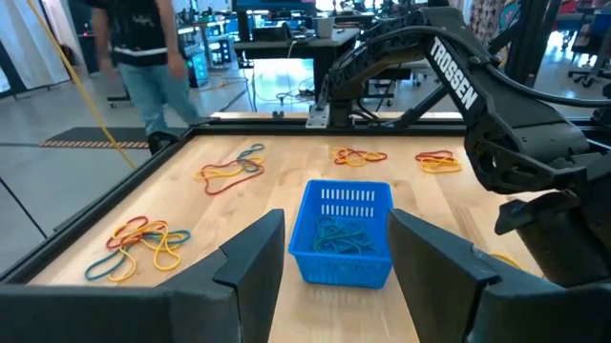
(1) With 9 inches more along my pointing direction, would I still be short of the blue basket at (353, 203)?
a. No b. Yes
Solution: b
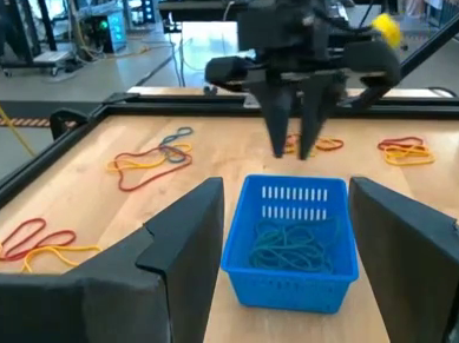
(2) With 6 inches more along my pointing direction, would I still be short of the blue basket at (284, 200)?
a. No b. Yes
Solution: b
